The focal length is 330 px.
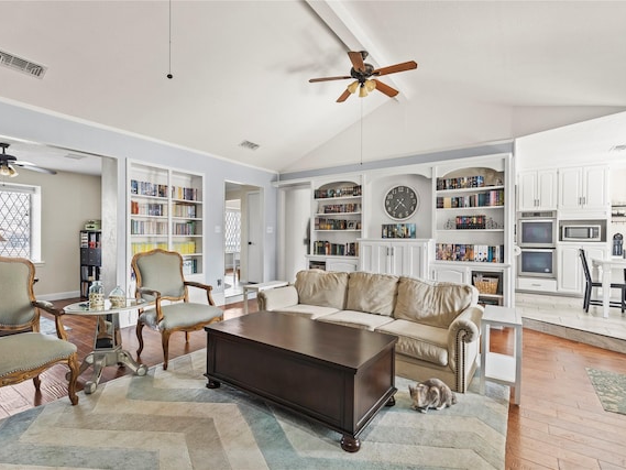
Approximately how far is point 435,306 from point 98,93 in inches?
163

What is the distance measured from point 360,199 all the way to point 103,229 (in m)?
4.01

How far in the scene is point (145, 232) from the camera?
471cm

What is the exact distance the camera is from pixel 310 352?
2130mm

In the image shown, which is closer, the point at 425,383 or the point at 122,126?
the point at 425,383

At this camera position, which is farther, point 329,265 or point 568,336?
point 329,265

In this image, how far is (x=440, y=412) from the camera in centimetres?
234

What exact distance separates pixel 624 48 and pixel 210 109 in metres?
4.21

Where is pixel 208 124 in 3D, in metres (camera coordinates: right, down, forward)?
(-1.50, -1.58, 4.72)

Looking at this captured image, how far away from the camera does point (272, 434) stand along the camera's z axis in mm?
2034

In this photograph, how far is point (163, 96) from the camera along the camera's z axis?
388cm

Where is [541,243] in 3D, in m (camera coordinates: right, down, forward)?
(4.24, 0.16, 6.34)

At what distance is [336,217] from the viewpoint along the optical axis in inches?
251

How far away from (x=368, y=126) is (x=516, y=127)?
2205 millimetres

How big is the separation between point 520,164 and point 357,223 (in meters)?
3.20

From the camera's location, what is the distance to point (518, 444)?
205 cm

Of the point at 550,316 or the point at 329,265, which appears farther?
the point at 329,265

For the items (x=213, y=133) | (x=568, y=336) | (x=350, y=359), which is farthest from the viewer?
(x=213, y=133)

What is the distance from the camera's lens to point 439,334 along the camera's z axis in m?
2.87

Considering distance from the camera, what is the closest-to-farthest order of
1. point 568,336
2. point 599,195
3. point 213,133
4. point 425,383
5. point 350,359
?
point 350,359, point 425,383, point 568,336, point 213,133, point 599,195

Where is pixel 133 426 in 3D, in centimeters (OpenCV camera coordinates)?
(-114, 121, 207)

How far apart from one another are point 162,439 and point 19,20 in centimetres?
333

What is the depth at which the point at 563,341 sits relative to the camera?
4017 mm
